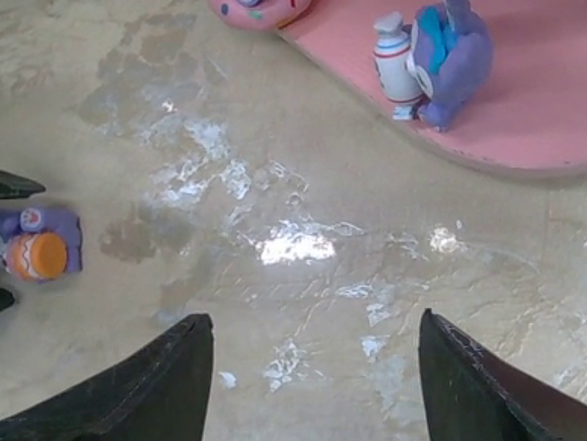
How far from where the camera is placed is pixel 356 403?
276mm

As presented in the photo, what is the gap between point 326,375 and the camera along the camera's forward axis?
0.931 feet

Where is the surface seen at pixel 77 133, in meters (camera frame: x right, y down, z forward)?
(-0.128, -0.051, 0.363)

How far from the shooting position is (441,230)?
27.7 cm

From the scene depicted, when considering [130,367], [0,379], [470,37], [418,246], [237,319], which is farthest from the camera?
[0,379]

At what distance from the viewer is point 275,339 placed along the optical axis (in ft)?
0.97

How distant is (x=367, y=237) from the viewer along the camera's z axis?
0.29 metres

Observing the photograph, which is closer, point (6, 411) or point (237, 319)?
point (237, 319)

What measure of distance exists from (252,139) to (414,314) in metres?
0.12

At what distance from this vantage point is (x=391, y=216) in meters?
0.29

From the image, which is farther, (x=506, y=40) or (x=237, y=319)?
(x=237, y=319)

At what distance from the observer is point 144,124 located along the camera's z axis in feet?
1.14

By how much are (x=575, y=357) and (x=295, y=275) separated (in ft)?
0.44

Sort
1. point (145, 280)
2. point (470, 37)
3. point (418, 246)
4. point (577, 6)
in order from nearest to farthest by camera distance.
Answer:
point (470, 37), point (577, 6), point (418, 246), point (145, 280)

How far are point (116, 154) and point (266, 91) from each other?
9.7 centimetres

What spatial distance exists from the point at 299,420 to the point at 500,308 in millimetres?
109

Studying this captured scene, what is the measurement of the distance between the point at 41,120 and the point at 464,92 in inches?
10.59

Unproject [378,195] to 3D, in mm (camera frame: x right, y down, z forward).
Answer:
(41, -12, 291)

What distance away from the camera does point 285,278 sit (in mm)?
300

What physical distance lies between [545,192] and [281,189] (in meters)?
0.13

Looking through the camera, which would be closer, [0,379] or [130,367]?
[130,367]

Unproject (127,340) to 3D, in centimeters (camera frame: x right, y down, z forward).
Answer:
(-9.1, 6.6, 32.6)

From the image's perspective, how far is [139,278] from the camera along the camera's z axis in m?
0.33
